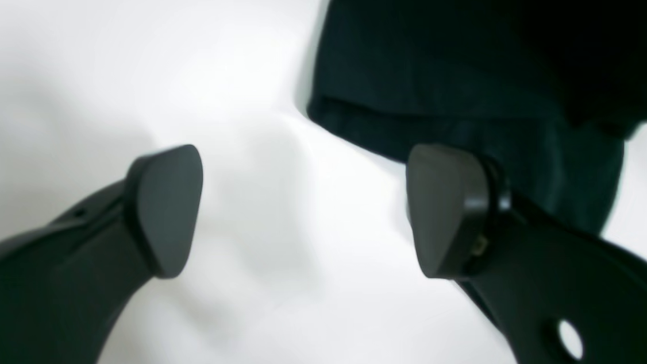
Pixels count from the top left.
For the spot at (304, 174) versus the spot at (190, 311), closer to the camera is the spot at (190, 311).
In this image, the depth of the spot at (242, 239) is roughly 16.1cm.
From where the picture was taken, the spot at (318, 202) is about 17.6cm away.
